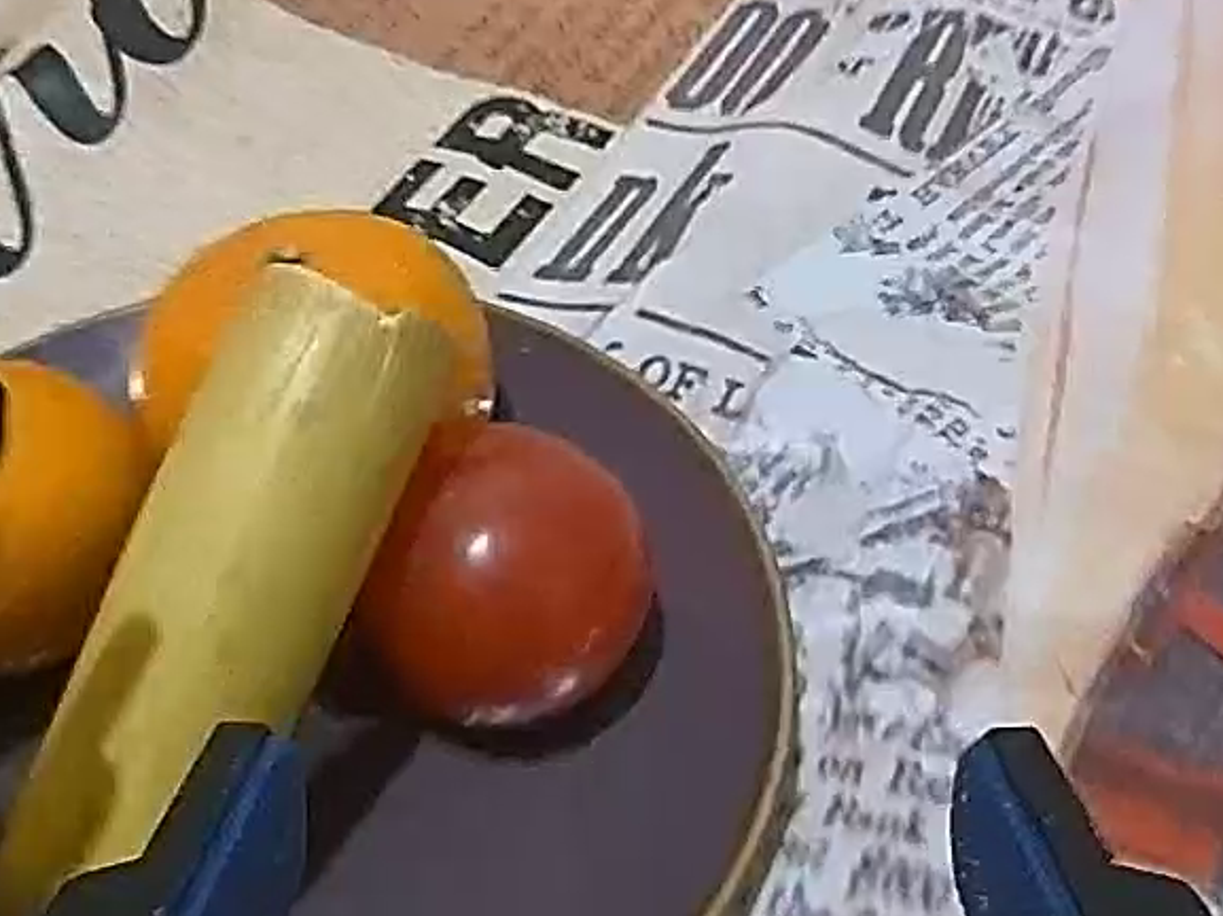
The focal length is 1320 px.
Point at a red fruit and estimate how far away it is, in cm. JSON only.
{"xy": [503, 577], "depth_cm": 19.8}
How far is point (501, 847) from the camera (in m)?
0.203
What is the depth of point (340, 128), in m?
0.344
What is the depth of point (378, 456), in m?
0.182
